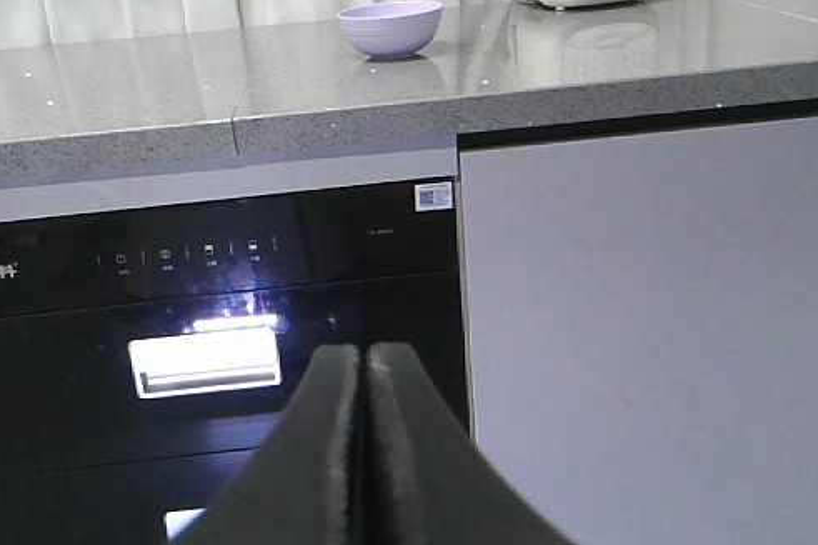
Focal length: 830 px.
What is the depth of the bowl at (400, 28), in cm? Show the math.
True span: about 11.3 cm
Endpoints: (345, 33), (436, 26)
Span in the image = sqrt((436 - 345)^2 + (33 - 26)^2) = 91 px
Distance from the camera = focal length * true span / span in the image = 830 * 11.3 / 91 = 103.1 cm
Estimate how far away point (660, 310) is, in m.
0.948
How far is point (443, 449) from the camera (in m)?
0.089
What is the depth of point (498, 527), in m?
0.075
